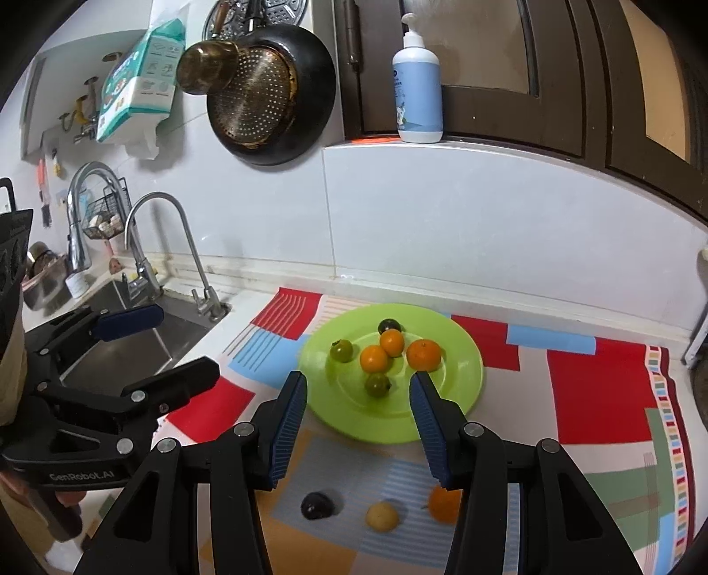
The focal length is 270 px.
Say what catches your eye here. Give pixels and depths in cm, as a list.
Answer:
- green plate (460, 381): 28.8 cm
- dark fruit (315, 504): 17.9 cm
- yellow fruit (382, 515): 16.9 cm
- sink (133, 350): 40.6 cm

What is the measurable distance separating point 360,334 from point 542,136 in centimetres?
39.1

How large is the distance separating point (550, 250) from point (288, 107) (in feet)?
1.25

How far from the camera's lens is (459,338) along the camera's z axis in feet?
1.11

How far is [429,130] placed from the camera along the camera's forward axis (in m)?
0.28

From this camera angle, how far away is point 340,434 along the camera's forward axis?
260 mm

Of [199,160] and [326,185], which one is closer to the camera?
[326,185]

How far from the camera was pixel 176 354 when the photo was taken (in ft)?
1.29

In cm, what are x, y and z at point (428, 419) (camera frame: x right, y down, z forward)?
(2.6, 4.3, 9.2)

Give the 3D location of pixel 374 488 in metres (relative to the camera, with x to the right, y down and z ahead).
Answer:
(0.015, 0.169, 0.208)

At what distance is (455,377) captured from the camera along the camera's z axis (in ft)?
0.97

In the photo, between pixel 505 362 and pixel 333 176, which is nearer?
pixel 505 362

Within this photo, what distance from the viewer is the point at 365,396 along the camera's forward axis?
11.55 inches

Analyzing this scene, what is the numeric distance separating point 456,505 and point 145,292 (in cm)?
75.1

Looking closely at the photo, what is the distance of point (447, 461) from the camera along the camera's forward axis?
68 mm

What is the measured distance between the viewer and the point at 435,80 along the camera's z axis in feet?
0.78

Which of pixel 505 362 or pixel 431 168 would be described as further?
pixel 505 362

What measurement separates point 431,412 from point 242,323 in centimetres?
40.2
